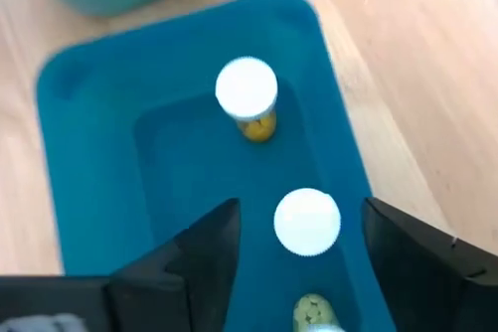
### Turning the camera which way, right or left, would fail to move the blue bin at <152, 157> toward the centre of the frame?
Right.

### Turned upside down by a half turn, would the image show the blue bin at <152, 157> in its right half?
Yes.

